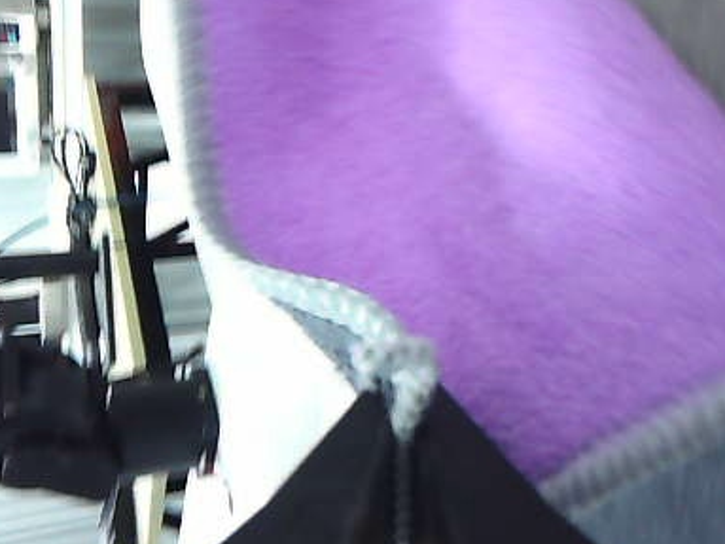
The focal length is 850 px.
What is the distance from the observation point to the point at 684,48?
0.144m

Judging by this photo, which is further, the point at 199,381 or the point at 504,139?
the point at 199,381

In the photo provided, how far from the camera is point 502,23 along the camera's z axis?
0.541 ft

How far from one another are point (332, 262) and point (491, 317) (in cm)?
3.5

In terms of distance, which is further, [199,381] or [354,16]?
[199,381]

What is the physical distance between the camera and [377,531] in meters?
0.096

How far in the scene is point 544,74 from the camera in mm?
155

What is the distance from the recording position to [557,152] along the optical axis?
0.485 ft

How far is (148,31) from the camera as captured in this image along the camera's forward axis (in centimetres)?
74.4

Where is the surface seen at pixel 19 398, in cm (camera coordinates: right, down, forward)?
(-19.7, 7.2, 51.5)

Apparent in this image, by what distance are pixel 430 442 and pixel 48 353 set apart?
493 millimetres

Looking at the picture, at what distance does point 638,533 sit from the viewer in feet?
0.501

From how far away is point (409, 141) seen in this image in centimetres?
16.7

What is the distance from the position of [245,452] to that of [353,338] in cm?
38.6

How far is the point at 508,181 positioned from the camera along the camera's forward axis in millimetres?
152

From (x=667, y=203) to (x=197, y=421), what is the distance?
18.39 inches

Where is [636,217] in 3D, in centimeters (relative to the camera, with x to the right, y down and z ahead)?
(4.4, -0.9, 13.5)

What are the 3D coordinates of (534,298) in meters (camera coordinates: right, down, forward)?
(0.028, 0.004, 0.140)

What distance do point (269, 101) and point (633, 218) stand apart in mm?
82

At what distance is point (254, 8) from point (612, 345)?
0.356 feet

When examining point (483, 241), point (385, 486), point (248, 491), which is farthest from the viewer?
point (248, 491)

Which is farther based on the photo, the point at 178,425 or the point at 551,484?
the point at 178,425

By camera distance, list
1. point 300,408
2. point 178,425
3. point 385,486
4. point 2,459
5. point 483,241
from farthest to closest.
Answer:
point 178,425 > point 2,459 > point 300,408 > point 483,241 > point 385,486
